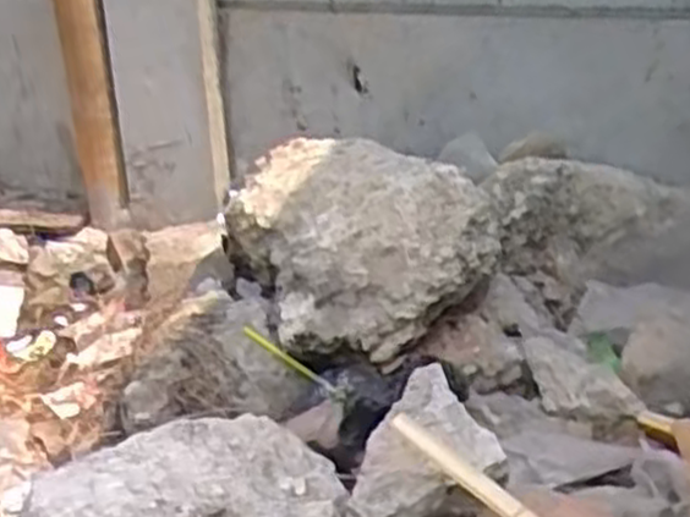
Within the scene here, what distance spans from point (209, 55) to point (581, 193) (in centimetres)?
60.1

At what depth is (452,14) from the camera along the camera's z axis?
1504 millimetres

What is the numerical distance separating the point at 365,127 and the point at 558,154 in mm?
328

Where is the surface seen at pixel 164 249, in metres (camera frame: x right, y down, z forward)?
(-0.275, -0.013, 1.481)

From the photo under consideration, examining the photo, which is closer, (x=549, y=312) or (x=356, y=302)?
(x=356, y=302)

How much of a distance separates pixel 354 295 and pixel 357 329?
1.70 inches

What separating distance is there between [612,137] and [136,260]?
2.593ft

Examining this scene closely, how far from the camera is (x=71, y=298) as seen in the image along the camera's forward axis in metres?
1.524

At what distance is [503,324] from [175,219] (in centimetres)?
61.4

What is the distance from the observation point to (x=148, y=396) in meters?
1.159

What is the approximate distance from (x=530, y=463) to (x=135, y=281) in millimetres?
757

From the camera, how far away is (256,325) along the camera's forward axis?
48.61 inches

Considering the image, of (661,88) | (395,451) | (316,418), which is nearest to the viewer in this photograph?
(395,451)

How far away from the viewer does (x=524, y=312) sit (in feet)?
4.465

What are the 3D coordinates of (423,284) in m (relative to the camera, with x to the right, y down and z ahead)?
(0.095, 0.031, 1.159)

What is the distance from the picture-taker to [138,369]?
1218 mm

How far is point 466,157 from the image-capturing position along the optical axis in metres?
1.445

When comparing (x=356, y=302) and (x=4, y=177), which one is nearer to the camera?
(x=356, y=302)

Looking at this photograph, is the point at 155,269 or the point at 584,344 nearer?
the point at 584,344

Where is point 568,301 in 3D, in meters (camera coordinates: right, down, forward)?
(0.326, 0.062, 1.407)

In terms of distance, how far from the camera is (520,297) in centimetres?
137.6

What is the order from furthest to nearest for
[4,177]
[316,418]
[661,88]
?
[4,177] → [661,88] → [316,418]

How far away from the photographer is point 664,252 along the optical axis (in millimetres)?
1491
